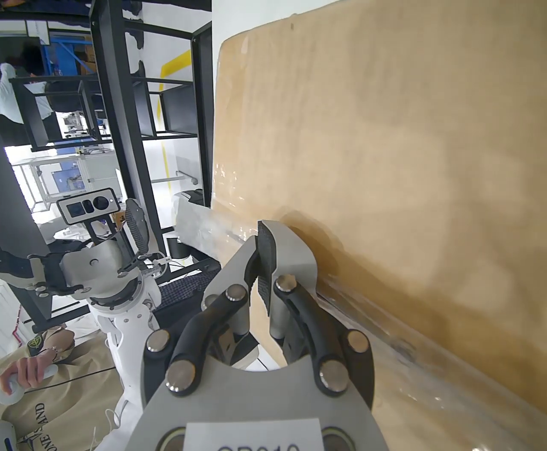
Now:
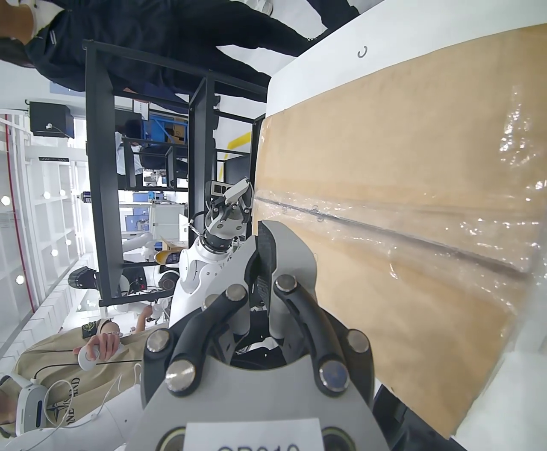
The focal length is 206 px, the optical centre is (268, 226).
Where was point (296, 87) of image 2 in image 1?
out of view
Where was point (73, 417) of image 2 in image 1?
[51, 443]
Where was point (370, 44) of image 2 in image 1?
out of view
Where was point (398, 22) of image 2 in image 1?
out of view
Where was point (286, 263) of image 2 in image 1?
moved
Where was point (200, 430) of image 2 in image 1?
on the gripper
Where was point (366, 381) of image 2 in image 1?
on the gripper
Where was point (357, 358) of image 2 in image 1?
on the gripper
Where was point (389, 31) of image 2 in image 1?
out of view
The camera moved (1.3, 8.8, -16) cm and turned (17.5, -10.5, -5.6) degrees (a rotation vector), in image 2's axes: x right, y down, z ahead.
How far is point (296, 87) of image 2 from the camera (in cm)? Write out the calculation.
Match in image 1: out of view, so can't triangulate
Depth ≈ 49.6 cm
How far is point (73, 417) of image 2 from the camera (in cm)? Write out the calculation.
Match in image 1: (51, 443)
Lens distortion: too large to triangulate
Depth ≈ 51.1 cm
